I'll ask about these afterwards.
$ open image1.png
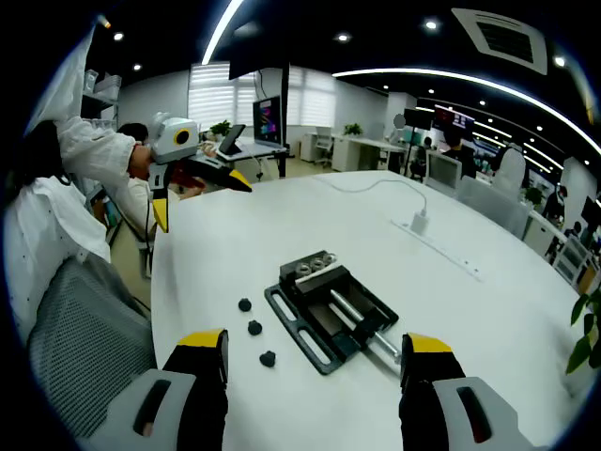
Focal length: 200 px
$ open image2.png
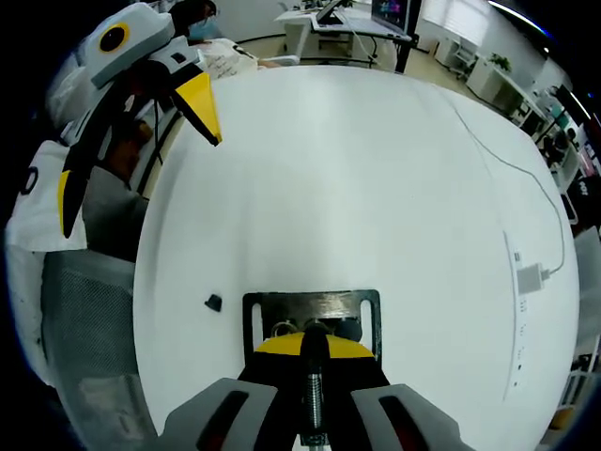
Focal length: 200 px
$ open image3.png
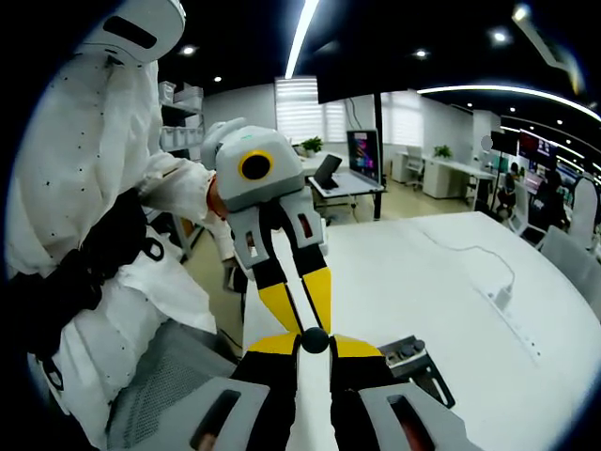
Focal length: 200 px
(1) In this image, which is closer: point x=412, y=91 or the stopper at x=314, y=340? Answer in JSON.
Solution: {"result": "stopper at x=314, y=340"}
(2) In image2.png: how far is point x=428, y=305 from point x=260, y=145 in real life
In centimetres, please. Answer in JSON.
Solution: {"result_cm": 29.7}
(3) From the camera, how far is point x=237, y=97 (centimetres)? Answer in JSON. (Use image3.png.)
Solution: {"result_cm": 331.3}
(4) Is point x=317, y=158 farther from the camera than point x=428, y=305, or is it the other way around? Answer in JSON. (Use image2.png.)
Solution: {"result": "point x=317, y=158"}
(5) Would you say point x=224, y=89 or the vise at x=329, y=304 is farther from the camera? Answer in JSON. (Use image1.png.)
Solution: {"result": "point x=224, y=89"}
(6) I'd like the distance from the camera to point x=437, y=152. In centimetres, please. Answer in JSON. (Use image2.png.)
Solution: {"result_cm": 25.2}
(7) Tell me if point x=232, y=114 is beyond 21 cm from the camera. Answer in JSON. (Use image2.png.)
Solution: {"result": true}
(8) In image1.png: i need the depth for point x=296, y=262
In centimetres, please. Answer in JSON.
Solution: {"result_cm": 28.0}
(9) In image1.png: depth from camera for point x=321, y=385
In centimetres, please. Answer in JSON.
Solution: {"result_cm": 17.2}
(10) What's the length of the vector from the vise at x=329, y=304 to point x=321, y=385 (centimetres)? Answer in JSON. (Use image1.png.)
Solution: {"result_cm": 10.2}
